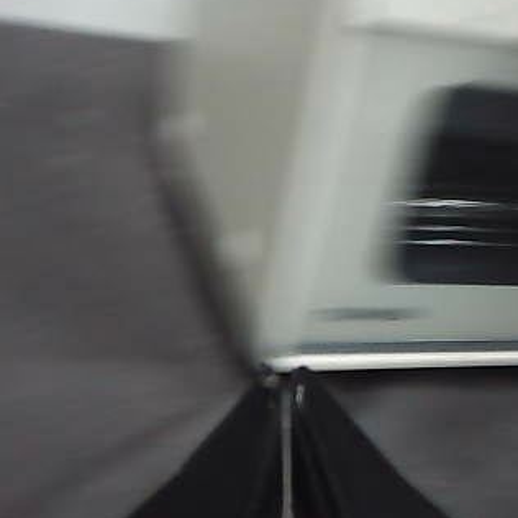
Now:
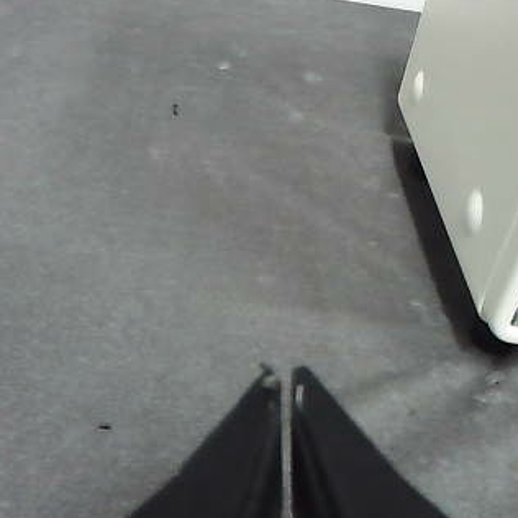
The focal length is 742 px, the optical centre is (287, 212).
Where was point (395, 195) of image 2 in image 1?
[169, 234]
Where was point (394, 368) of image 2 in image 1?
[177, 410]
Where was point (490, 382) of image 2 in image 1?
hidden
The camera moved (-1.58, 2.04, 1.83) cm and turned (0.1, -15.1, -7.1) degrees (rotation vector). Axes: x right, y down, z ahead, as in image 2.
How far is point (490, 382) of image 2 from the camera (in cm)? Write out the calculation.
Match in image 1: hidden, so can't triangulate
Estimated depth: about 30.3 cm
